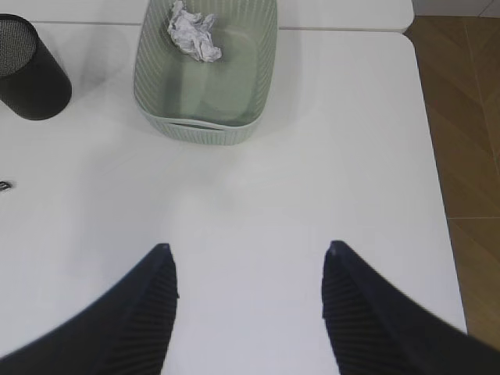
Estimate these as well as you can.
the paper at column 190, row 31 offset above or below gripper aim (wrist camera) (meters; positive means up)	0.034
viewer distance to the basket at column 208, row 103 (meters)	0.520
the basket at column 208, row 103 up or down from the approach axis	down
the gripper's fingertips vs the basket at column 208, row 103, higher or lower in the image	lower
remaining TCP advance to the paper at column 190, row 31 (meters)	0.420
